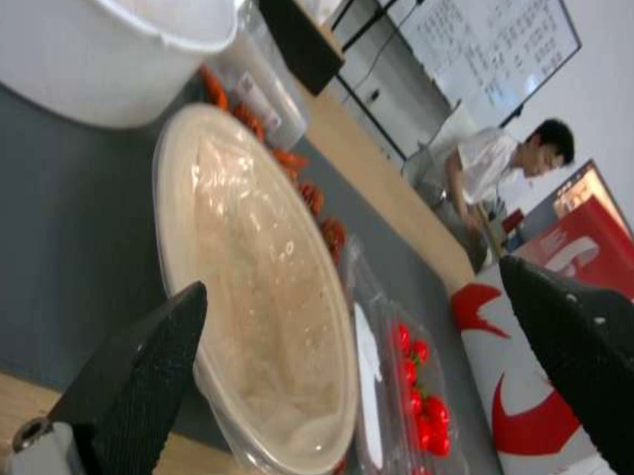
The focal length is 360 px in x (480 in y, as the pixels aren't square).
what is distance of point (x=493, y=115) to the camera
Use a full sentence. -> The range from the camera to point (x=493, y=115) is 286.6 cm.
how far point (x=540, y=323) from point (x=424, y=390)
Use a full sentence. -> Measured point to point, point (x=540, y=323) and point (x=424, y=390) are 37.4 cm apart.
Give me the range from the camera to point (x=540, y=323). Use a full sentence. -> Point (x=540, y=323) appears at a camera distance of 9.8 cm.
